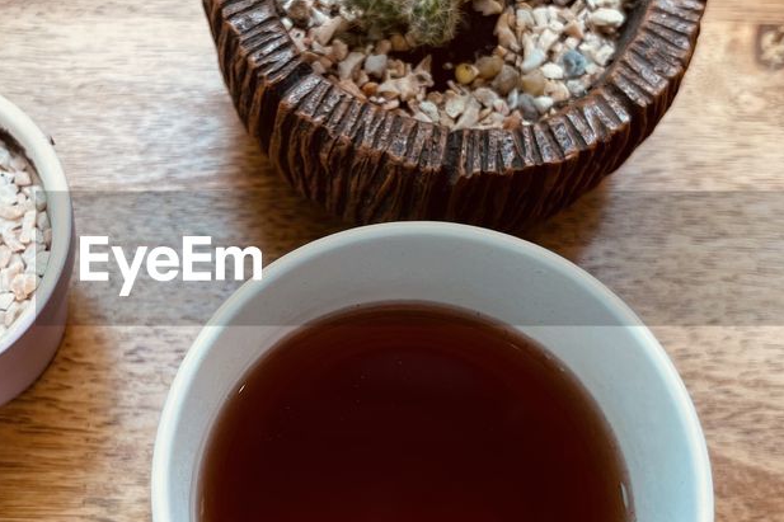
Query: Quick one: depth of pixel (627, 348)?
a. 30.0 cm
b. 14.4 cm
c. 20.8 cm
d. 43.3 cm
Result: a. 30.0 cm
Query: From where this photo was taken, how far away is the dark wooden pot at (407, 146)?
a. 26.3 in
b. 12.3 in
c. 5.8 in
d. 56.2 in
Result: b. 12.3 in
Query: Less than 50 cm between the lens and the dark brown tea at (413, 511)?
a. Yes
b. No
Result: a. Yes
